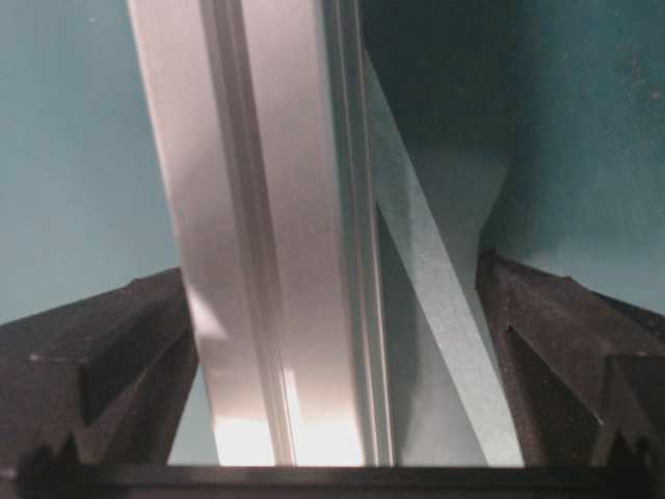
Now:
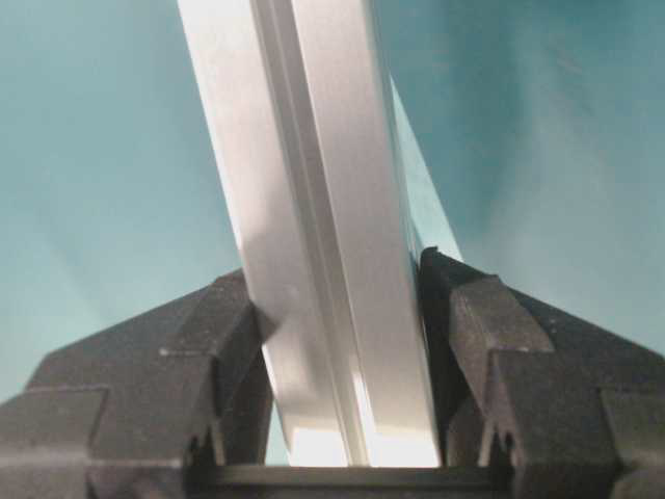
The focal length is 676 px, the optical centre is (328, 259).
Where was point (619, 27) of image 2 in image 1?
out of view
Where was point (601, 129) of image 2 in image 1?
out of view
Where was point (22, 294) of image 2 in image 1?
out of view
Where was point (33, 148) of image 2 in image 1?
out of view
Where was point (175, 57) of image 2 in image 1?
[61, 66]
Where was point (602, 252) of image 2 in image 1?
out of view
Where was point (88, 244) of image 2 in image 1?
out of view
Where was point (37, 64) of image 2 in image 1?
out of view
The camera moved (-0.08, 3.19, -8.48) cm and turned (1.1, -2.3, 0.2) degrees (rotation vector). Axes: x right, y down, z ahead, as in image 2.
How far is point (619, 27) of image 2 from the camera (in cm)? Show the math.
In image 1: out of view, so can't triangulate
Depth by eye ≈ 21.9 cm
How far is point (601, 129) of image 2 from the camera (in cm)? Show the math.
In image 1: out of view, so can't triangulate
Depth by eye ≈ 23.3 cm
